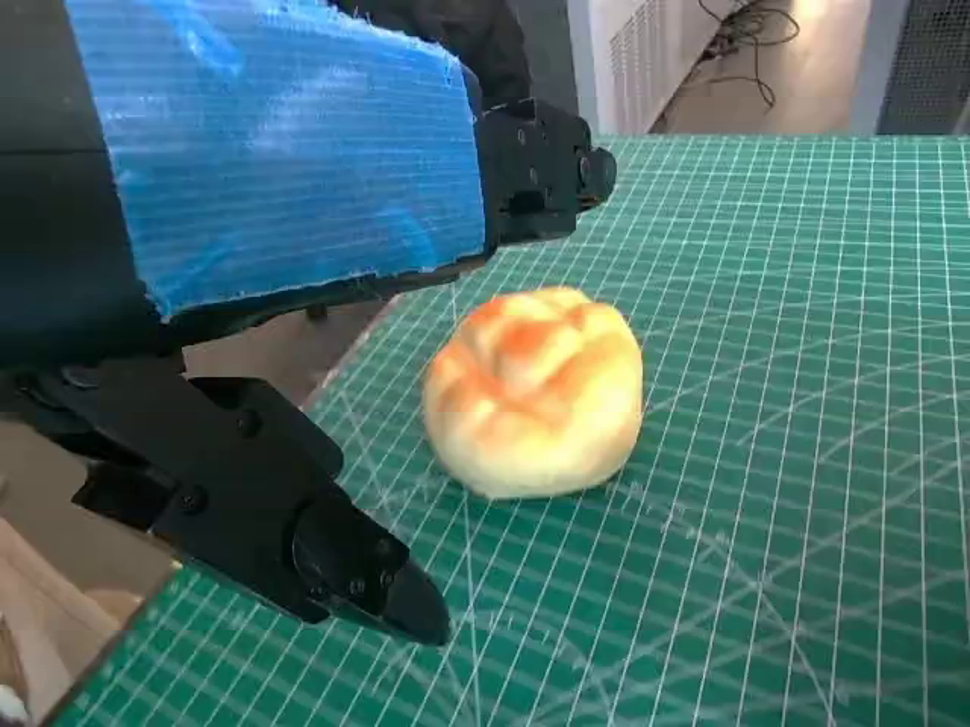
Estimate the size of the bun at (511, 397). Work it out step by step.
True span ≈ 7.5 cm
Endpoints: (421, 411), (643, 377)
Apparent span = sqrt((643 - 421)^2 + (411 - 377)^2) = 225 px
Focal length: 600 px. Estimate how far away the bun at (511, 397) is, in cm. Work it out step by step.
Depth = focal length * true span / apparent span = 600 * 7.5 / 225 = 20.0 cm
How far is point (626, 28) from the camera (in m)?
1.56
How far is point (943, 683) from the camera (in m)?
0.14
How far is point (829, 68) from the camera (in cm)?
201.5
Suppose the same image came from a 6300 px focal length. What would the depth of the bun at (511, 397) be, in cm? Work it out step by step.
Depth = focal length * true span / apparent span = 6300 * 7.5 / 225 = 210.0 cm
